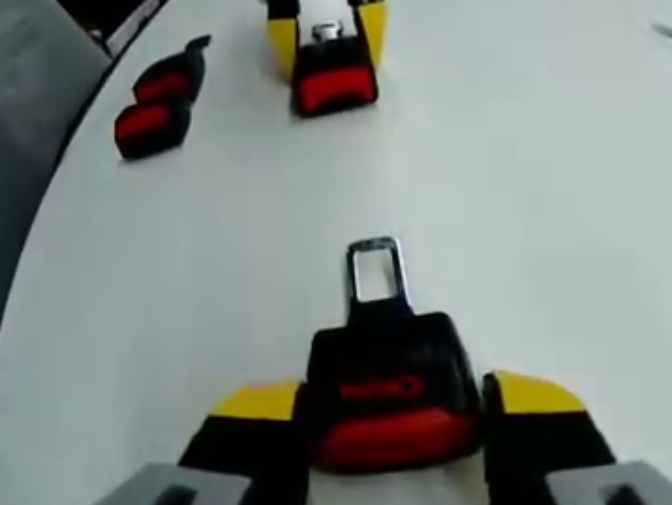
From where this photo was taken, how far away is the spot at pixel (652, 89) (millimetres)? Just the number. 202
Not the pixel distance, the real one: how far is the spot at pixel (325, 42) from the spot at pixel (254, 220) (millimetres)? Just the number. 143
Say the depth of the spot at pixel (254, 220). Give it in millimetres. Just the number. 190
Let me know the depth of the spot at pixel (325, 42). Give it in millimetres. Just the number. 245
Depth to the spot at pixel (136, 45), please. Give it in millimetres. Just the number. 436
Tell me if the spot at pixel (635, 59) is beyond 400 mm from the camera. No
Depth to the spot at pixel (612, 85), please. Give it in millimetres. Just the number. 210
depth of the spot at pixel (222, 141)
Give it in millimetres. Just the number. 238
